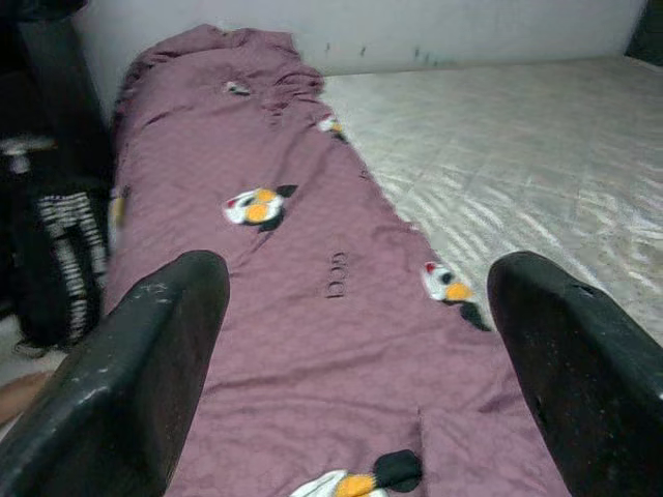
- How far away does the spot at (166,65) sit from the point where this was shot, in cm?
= 102.5
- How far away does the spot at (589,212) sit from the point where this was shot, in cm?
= 74.4
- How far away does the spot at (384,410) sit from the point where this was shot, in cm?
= 42.0
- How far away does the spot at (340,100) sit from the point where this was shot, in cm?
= 112.1
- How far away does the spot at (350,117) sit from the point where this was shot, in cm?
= 103.7
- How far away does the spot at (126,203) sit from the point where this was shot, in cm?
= 74.2
